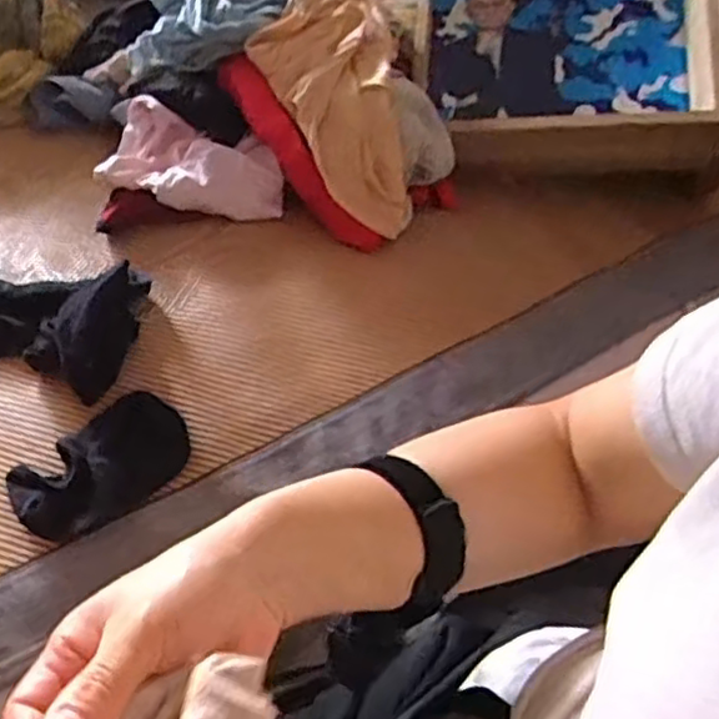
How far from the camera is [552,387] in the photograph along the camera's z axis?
2.384 ft

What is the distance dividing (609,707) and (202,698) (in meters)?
0.155

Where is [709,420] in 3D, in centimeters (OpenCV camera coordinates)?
(13.2, 2.4, 34.4)

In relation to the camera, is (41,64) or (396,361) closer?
(396,361)

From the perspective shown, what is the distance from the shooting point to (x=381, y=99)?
762 millimetres

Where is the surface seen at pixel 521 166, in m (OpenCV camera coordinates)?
(0.156, -0.198, 0.873)

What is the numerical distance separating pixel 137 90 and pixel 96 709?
692 millimetres

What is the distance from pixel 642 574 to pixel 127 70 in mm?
701

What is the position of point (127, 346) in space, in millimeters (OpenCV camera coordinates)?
(-195, -11, 632)

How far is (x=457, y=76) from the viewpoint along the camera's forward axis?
998mm

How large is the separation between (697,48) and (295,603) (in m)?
0.842

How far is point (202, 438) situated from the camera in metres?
0.611

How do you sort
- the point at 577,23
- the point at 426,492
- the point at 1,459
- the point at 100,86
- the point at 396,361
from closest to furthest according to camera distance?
the point at 426,492
the point at 1,459
the point at 396,361
the point at 100,86
the point at 577,23

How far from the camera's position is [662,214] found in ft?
2.960

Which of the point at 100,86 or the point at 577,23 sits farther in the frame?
the point at 577,23

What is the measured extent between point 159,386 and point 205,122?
12.22 inches

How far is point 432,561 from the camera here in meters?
0.393

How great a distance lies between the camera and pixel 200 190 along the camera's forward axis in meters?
0.751

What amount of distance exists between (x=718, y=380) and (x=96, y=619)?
26.6 cm

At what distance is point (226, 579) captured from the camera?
32.5 centimetres

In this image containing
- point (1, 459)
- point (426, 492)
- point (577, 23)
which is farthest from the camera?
point (577, 23)

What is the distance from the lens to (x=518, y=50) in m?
0.996

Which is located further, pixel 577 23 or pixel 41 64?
pixel 577 23
